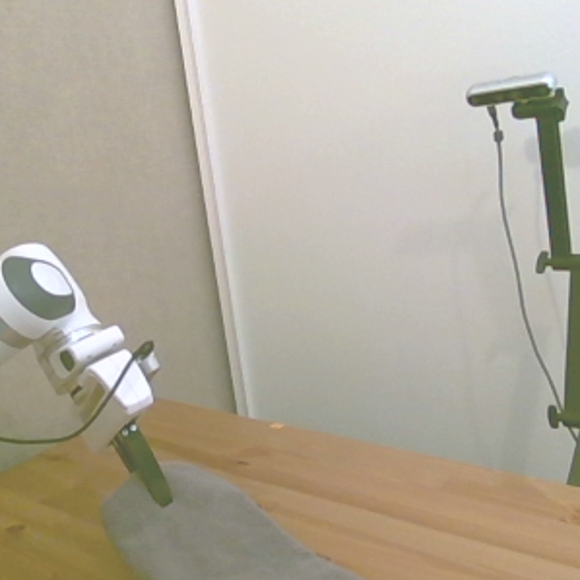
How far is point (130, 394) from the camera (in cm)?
82.6
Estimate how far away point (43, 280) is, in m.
0.834
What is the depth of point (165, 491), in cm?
89.3
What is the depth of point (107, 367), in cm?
83.4
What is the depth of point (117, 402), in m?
0.833
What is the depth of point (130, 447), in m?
0.886
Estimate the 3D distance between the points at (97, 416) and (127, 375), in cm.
10.0
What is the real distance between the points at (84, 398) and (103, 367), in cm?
10.5
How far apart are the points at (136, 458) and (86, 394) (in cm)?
9.8
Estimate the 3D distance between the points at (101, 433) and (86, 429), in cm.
5.2
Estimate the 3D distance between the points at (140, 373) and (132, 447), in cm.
10.1
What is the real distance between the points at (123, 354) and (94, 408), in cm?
9.8
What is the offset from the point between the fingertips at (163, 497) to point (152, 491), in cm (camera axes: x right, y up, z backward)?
-1.2, 0.9, 1.1
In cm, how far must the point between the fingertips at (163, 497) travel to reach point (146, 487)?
2.3
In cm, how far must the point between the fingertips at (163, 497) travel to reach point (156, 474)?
3.0
